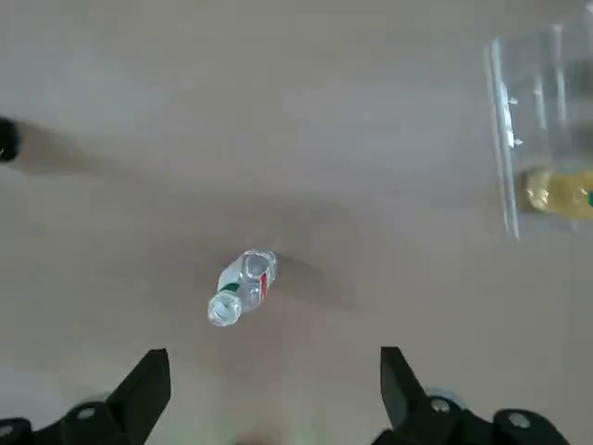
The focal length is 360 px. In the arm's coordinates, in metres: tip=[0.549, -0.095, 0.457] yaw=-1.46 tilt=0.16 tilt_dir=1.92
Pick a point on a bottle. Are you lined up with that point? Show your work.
Bottle: at (246, 282)
Going straight down, the gripper lands at: (335, 215)
Offset right in the image ≈ -0.111 m
Offset up in the image ≈ -0.072 m
Image right, in the arm's axes = (cos(yaw), sin(yaw)) = (cos(-1.46), sin(-1.46)) = (0.111, -0.994)
Image up, in the arm's axes = (-sin(yaw), cos(yaw)) = (0.994, 0.111)
Move = offset right · image right + offset up · image up = -0.111 · (0.111, -0.994) + (-0.072) · (0.994, 0.111) = (-0.084, 0.102) m
New position = tip + move = (0.549, -0.095) + (-0.084, 0.102) = (0.465, 0.007) m
Distance to move = √((-0.084)² + 0.102²) = 0.132 m
Lined up (within 0.02 m)? 0.132 ≥ 0.02, so no
